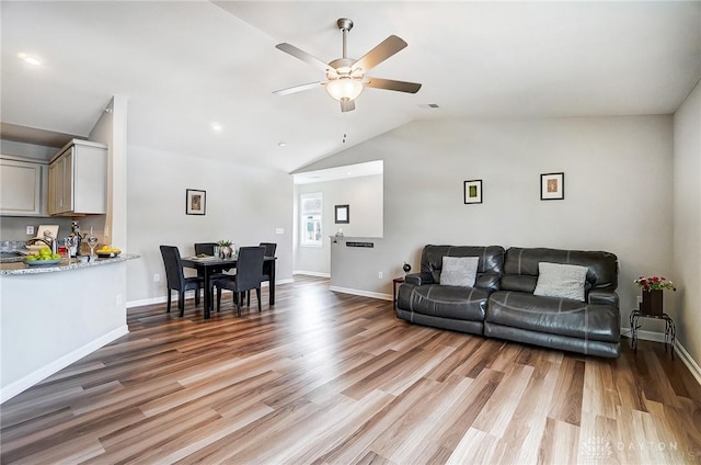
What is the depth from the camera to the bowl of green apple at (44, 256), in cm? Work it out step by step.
Edges: (24, 258), (61, 258)
Real size across the line of sight ~ 30.9 cm
Size in the image = 61 - 24 = 37 px
Focal length ~ 340 px
Depth = focal length * real size / size in the image = 340 * 30.9 / 37 = 283.9 cm
